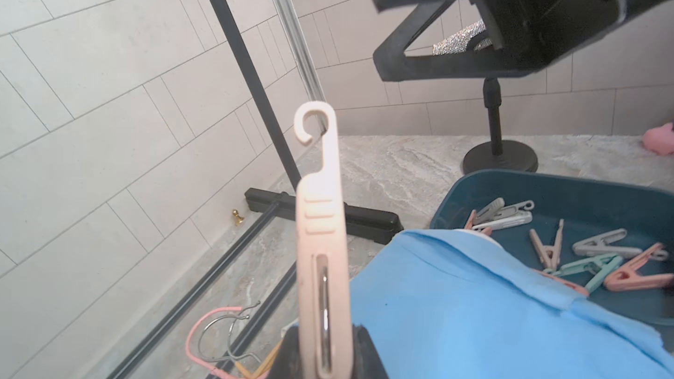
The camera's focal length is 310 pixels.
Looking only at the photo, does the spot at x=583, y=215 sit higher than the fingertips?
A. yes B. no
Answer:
A. yes
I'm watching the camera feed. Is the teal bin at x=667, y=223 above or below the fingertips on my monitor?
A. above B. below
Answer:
A. above
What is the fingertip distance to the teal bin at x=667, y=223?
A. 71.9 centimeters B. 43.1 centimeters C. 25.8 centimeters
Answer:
B. 43.1 centimeters
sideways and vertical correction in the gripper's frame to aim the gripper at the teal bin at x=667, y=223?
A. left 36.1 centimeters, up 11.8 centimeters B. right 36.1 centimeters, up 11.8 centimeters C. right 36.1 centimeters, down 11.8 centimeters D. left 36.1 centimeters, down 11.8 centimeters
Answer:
C. right 36.1 centimeters, down 11.8 centimeters
